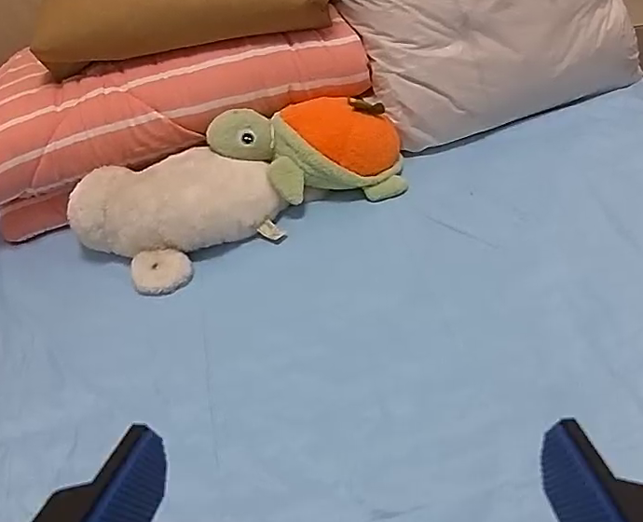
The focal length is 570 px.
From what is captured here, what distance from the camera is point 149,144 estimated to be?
0.74 metres

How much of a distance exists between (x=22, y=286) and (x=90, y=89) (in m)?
0.30

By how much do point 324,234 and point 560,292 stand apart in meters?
0.29

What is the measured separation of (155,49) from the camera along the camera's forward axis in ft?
2.41

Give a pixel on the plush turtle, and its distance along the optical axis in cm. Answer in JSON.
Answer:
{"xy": [321, 144], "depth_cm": 70.8}

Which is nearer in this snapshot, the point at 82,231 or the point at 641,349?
the point at 641,349

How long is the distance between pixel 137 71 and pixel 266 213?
11.07 inches

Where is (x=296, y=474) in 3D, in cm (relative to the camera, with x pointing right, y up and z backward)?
(-2.3, -18.8, -48.1)

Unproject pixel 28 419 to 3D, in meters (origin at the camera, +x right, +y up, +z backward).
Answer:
(-0.335, -0.176, -0.572)

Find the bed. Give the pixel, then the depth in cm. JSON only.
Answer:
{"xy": [443, 330], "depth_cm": 57.1}

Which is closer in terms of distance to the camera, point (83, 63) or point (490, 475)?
point (490, 475)

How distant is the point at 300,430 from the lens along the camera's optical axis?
51.4cm

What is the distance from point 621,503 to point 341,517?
1.313 feet

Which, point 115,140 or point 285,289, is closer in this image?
point 285,289

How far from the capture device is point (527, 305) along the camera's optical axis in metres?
0.58

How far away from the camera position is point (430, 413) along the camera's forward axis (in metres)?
0.50

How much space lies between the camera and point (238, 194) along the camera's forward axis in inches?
27.27

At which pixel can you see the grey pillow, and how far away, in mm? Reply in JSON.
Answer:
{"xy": [489, 22], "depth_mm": 723}

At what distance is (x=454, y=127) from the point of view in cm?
77.9

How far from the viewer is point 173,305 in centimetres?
66.4
